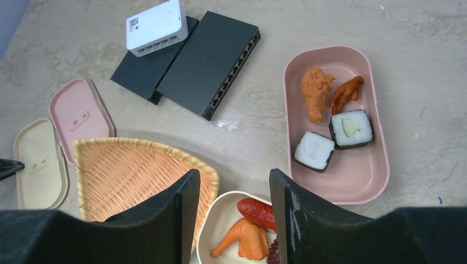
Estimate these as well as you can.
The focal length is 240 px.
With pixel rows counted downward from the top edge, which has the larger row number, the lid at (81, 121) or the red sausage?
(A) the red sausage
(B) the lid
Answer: A
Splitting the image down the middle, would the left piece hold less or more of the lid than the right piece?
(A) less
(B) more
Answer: B
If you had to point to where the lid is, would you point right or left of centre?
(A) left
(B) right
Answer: A
